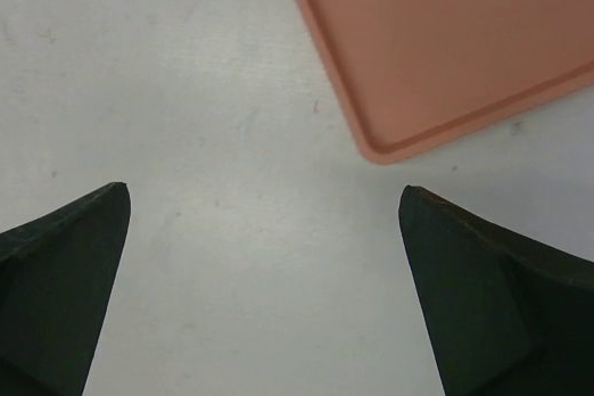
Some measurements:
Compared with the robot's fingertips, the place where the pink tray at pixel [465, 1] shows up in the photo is higher.
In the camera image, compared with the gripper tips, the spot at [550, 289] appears lower.
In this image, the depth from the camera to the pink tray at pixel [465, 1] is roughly 30.2 cm.
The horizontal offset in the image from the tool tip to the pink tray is 13.4 cm to the right.
